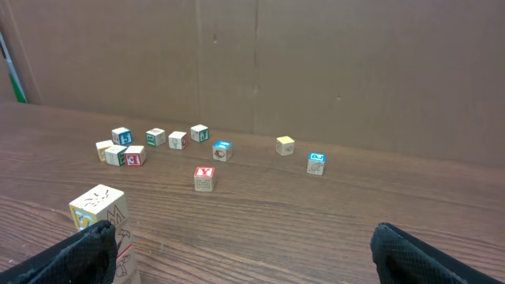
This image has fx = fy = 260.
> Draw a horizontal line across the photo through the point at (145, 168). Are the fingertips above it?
no
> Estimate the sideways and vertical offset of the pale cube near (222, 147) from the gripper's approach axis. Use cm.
left 5.9 centimeters; down 15.2 centimeters
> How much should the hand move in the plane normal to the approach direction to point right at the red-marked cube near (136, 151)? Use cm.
left 22.0 centimeters; down 14.8 centimeters
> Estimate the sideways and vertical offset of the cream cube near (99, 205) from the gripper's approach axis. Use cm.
left 12.5 centimeters; down 6.4 centimeters
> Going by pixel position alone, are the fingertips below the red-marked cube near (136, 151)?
yes
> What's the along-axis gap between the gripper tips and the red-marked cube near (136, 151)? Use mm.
roughly 361 millimeters
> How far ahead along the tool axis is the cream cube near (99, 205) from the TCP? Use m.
roughly 0.096 meters
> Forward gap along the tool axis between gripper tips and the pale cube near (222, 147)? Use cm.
roughly 38.6 centimeters
